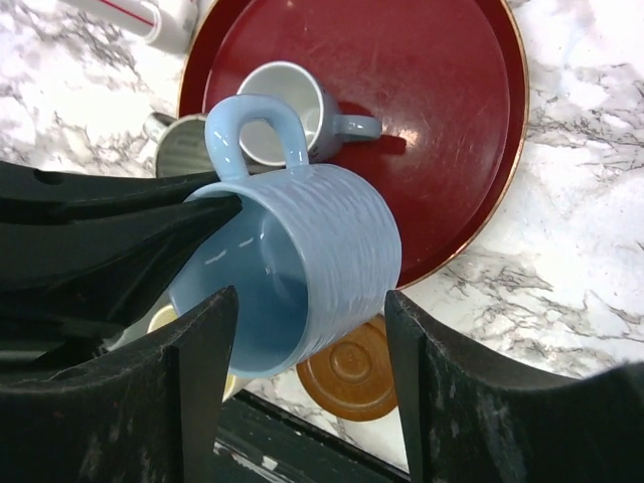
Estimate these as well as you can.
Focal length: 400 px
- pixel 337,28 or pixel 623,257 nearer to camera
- Pixel 623,257
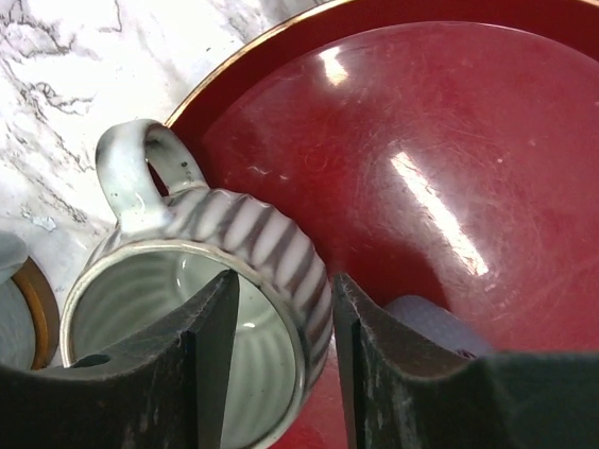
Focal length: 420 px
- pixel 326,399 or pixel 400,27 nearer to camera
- Pixel 400,27
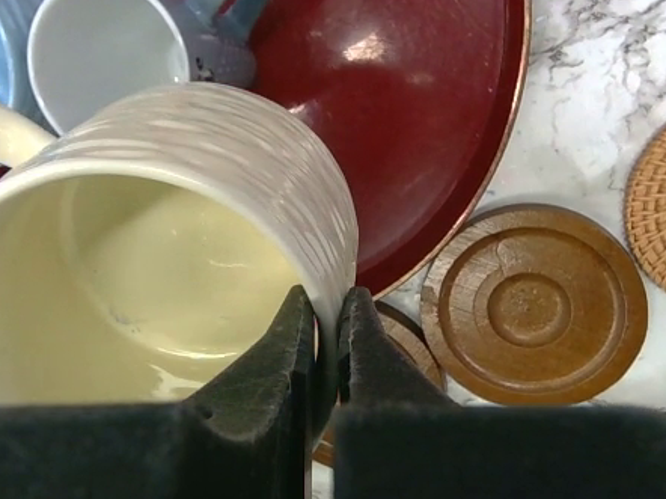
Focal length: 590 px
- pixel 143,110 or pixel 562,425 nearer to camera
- Pixel 562,425
